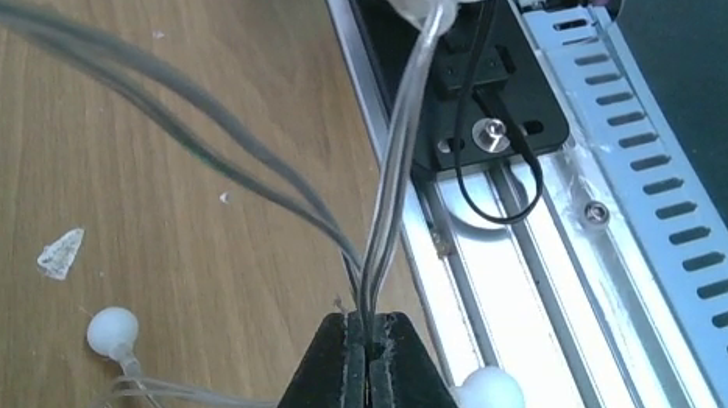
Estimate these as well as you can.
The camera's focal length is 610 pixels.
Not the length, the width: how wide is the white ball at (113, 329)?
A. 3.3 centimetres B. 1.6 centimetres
B.
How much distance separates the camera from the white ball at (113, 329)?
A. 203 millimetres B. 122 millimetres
A.
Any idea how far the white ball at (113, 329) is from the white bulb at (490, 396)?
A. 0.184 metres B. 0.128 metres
B.
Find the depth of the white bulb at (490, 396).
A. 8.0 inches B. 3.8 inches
A.
